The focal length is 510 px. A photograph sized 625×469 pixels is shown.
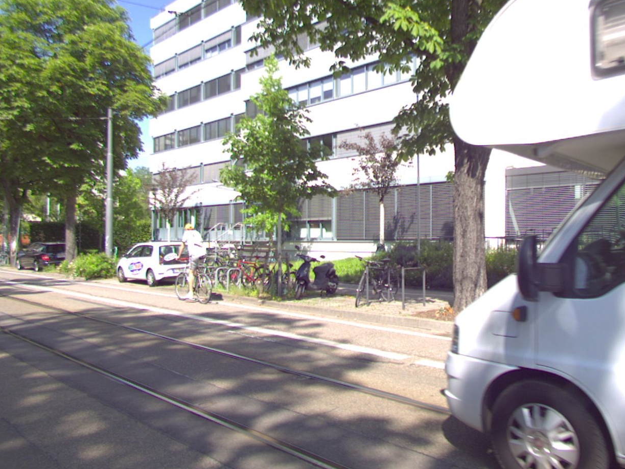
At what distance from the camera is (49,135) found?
1040 inches

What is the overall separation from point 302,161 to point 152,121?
1414 inches

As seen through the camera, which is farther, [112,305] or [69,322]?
[112,305]

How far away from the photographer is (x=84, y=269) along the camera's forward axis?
2195cm

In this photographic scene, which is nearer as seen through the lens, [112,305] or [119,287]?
[112,305]

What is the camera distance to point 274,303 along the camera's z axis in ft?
42.1

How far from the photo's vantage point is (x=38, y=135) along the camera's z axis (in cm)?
2343

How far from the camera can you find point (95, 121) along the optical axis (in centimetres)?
2592

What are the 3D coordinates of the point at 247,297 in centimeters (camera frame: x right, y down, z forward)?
(-167, 160, 1363)

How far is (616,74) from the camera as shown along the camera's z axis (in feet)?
7.79

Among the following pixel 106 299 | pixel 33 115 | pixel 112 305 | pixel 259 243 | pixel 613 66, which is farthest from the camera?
pixel 259 243

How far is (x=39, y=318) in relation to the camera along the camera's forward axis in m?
10.6

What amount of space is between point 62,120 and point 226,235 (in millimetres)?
16214

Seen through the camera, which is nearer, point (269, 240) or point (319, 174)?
point (319, 174)

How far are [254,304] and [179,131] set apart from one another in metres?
32.6

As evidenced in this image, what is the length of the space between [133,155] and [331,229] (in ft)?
35.9

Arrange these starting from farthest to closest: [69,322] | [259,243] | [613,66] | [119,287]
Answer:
[259,243] > [119,287] > [69,322] > [613,66]

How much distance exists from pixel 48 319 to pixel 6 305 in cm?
317

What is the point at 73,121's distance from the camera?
2274cm

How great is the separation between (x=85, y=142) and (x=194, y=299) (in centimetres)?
1388

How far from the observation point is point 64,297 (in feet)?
47.8

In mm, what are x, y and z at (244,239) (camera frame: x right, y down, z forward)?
(-3776, 241, 29485)

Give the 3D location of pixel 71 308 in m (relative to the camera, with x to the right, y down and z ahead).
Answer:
(-5.38, 1.61, 12.17)
